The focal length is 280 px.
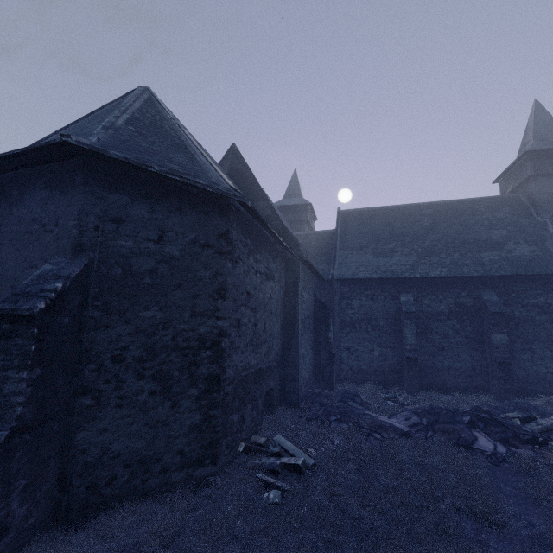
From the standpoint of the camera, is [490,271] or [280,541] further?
[490,271]

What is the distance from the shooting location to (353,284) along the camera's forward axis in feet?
59.7

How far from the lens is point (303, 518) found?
498 centimetres

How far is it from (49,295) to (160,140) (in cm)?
492

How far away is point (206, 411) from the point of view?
6492mm

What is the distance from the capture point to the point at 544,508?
615 centimetres

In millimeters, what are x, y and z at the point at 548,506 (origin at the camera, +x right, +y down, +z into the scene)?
(6108, 5176, 6215)

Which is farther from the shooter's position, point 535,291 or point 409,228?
point 409,228

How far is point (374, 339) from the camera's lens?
56.7ft

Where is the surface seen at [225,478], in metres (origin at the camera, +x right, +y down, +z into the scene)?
(-1.20, 4.72, 6.46)

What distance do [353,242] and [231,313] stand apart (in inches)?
595

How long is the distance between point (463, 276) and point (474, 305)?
1.76 m

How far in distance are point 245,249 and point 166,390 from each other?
4.39 metres

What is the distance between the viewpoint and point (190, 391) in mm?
6367

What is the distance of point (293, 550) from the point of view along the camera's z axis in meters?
4.38

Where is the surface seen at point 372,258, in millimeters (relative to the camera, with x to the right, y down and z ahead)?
(6599, -1213, 18938)

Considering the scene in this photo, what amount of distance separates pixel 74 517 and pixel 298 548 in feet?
13.3

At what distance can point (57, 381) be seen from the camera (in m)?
4.90

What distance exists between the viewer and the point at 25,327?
4406 mm

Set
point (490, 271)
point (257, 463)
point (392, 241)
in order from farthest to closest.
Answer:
1. point (392, 241)
2. point (490, 271)
3. point (257, 463)

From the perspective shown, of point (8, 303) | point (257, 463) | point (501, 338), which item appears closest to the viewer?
point (8, 303)

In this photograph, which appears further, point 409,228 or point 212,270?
point 409,228

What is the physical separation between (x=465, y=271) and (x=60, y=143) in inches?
742
